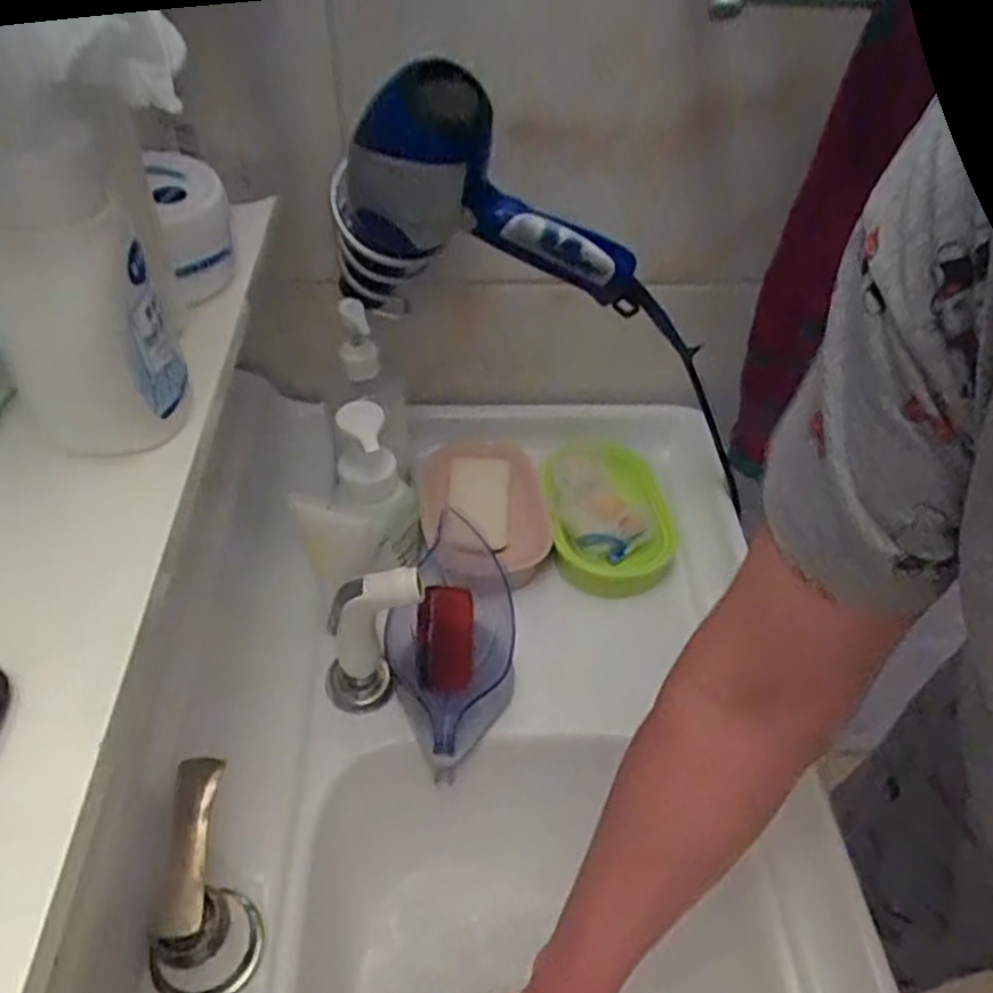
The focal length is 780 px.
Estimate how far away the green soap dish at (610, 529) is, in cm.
69.5
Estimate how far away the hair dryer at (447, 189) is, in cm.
54.4
